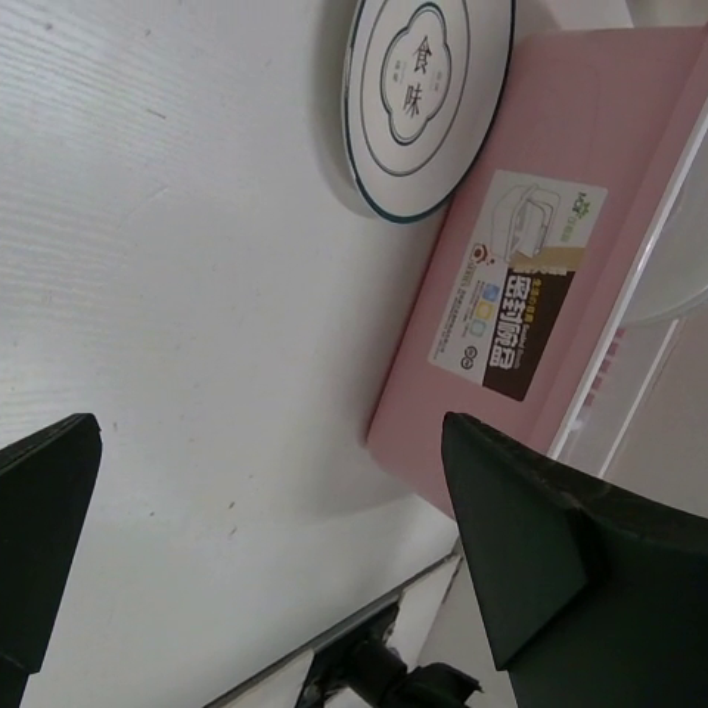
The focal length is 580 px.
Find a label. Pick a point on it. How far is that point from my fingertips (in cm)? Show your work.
Where the fingertips would meet: at (266, 425), depth ≈ 14.9 cm
Label: at (536, 224), depth ≈ 39.3 cm
Forward = object depth − fingertip depth = 39.3 − 14.9 = 24.4 cm
Right of the fingertips ≈ 17.5 cm
Down from the fingertips ≈ -11.0 cm
Total distance = √(forward² + right² + down²) = √(24.4² + 17.5² + (-11.0)²) = 32.0 cm
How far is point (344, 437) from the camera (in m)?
0.471
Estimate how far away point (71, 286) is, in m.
0.239
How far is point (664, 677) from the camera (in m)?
0.067
